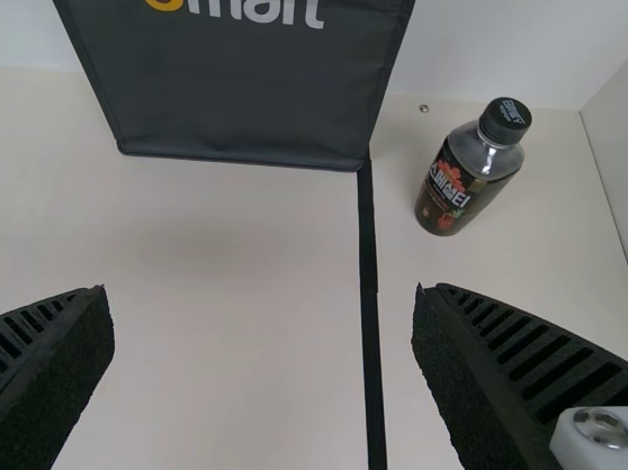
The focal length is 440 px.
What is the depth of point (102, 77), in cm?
42.8
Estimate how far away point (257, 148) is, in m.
0.516
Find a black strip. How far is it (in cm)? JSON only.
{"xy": [367, 231], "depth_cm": 50.4}
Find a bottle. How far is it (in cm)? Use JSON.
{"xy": [480, 156], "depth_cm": 39.5}
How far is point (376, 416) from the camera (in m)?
0.418
